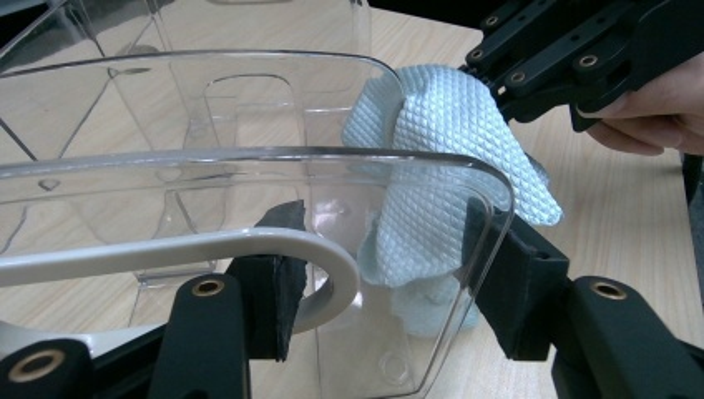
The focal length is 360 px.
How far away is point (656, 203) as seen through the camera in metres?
0.253

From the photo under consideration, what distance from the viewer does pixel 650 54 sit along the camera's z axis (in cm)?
12.2

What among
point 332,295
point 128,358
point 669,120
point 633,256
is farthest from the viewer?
point 633,256

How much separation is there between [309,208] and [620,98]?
0.134 metres

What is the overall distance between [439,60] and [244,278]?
37.2cm

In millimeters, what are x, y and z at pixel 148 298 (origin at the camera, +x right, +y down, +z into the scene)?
(-113, 55, 199)

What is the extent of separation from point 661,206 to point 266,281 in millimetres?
295

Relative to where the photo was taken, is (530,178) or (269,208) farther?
(530,178)

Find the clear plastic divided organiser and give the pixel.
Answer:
(249, 107)

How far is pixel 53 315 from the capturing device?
193 mm

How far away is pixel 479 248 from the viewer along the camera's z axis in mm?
79

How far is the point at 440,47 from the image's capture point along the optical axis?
407 millimetres

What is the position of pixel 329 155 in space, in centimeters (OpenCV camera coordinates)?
(-0.4, -0.8, 6.5)

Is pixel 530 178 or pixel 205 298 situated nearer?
pixel 205 298

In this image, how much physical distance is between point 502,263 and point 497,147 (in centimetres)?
6.0

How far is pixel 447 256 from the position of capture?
8.2 centimetres

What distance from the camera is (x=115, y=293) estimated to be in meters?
0.202

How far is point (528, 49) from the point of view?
0.153 metres
